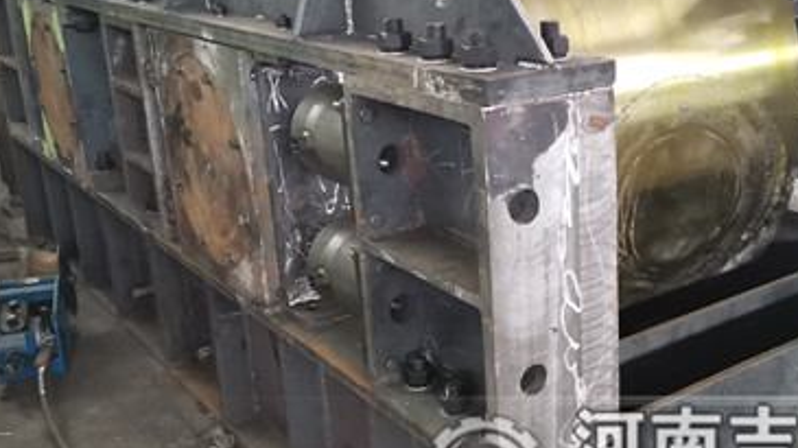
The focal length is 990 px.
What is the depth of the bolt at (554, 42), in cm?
168.5
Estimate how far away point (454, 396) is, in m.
1.975
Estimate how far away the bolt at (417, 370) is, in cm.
211.0
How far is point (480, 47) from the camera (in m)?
1.556
